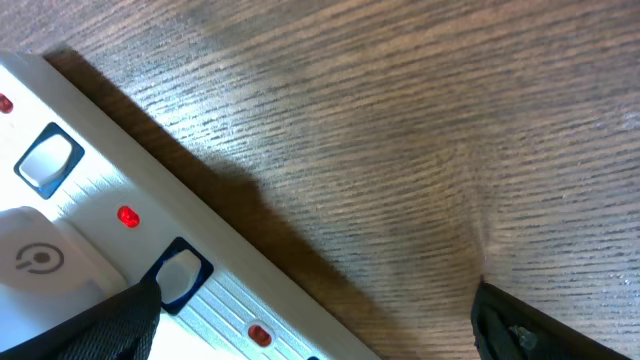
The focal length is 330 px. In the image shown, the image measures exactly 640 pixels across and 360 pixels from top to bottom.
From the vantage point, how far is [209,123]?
0.107 meters

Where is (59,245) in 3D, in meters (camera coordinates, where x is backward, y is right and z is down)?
(-0.083, -0.067, 0.017)

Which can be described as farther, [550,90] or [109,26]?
[109,26]

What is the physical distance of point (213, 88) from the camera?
0.339 feet

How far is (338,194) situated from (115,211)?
2.69 inches

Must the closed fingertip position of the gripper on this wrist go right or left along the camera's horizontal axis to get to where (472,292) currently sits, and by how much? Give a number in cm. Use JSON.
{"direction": "right", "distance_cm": 4.7}

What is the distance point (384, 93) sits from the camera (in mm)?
90

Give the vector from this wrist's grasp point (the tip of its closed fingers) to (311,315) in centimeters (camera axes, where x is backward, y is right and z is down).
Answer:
(-0.8, -0.1, 0.8)

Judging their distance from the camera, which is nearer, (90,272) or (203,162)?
(90,272)

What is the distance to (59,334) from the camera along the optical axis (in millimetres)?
62

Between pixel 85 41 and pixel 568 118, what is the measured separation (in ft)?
0.494

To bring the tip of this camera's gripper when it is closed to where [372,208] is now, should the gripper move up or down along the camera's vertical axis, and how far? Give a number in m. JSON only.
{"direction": "up", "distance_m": 0.026}

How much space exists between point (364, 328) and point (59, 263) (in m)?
0.091

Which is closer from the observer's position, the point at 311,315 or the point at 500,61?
the point at 500,61

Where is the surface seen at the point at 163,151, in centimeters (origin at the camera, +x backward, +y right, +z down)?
(-11.4, -5.4, -1.0)

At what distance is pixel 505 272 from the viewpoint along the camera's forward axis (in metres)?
0.094

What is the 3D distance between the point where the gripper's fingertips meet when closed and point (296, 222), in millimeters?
25

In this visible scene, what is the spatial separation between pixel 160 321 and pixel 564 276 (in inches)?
4.65

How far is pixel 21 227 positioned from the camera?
0.263 ft

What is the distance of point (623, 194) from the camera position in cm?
8.1

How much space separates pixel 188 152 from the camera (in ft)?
0.367

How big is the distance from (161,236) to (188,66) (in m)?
0.054

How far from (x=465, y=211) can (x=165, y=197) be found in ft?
0.295

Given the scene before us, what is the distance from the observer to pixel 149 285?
90 millimetres

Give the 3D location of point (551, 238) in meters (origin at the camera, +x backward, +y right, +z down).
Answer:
(-0.088, 0.064, 0.016)
